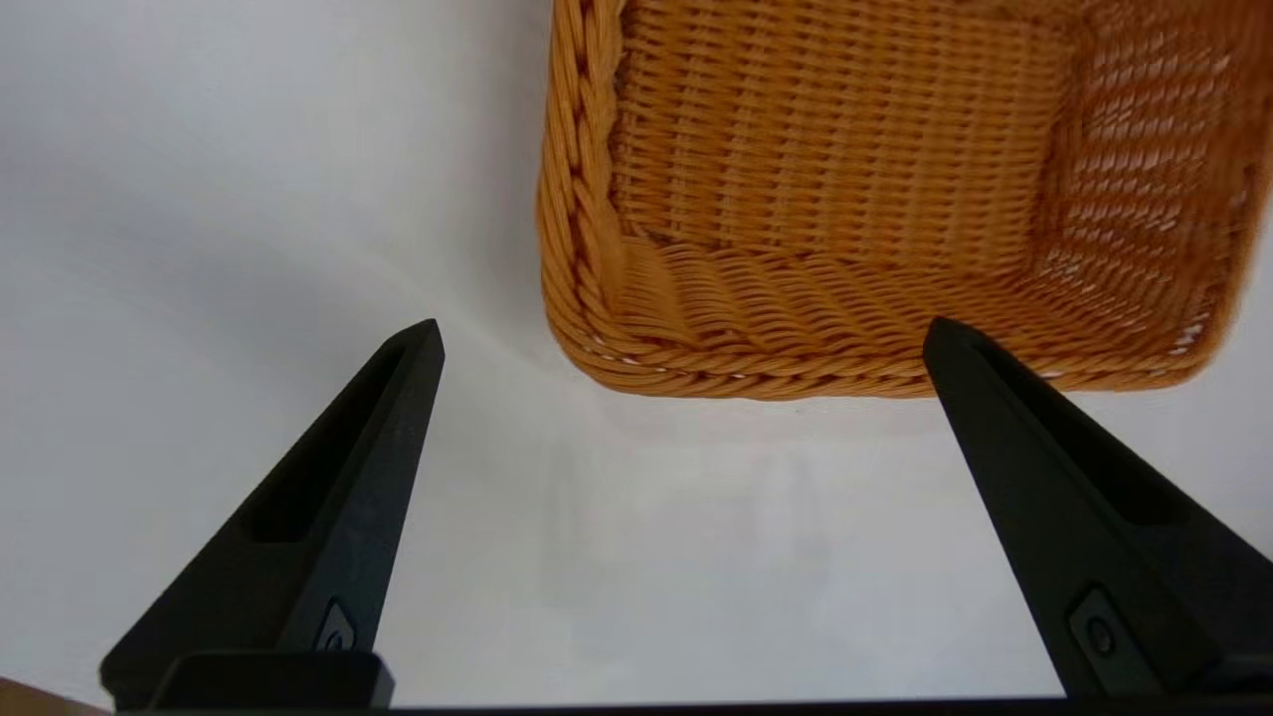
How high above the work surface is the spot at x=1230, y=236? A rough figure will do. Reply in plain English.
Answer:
Measured up from the work surface, the spot at x=1230, y=236 is at 9 centimetres.
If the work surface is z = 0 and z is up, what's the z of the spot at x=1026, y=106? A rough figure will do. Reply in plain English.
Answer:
Measured up from the work surface, the spot at x=1026, y=106 is at 2 centimetres.
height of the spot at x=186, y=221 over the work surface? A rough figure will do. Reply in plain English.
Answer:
The spot at x=186, y=221 is 0 centimetres above the work surface.
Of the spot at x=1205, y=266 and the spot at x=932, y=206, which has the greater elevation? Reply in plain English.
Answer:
Of the spot at x=1205, y=266 and the spot at x=932, y=206, the spot at x=1205, y=266 is higher.
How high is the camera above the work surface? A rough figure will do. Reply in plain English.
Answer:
The lens's height over the work surface is 26 centimetres.
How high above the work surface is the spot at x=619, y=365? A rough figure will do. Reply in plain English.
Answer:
The spot at x=619, y=365 is 9 centimetres above the work surface.
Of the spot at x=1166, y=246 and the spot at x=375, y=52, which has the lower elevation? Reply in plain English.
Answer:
Of the spot at x=1166, y=246 and the spot at x=375, y=52, the spot at x=375, y=52 is lower.
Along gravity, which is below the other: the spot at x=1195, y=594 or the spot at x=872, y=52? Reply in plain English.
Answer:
Of the spot at x=1195, y=594 and the spot at x=872, y=52, the spot at x=872, y=52 is lower.
